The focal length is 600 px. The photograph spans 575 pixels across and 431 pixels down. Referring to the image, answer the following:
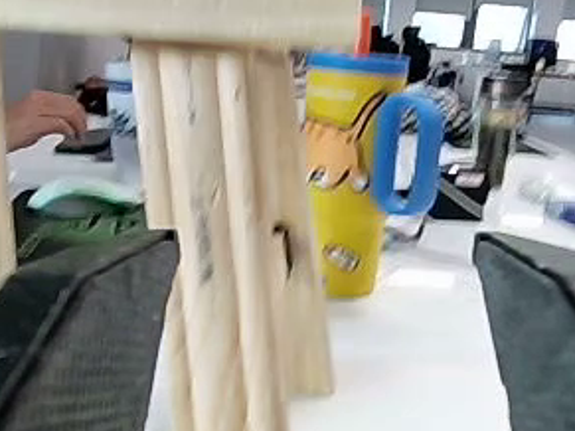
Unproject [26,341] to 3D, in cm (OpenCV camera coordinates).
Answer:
(-2.6, 1.3, 6.2)

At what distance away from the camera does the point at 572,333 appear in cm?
6.5

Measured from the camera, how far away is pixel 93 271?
0.074 m

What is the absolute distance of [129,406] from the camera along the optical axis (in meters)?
0.083

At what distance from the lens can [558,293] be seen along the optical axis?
68mm

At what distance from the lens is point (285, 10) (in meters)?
0.147

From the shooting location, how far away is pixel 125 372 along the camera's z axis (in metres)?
0.081

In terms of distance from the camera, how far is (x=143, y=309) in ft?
0.289

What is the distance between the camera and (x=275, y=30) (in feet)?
0.485

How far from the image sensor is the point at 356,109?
1.510ft
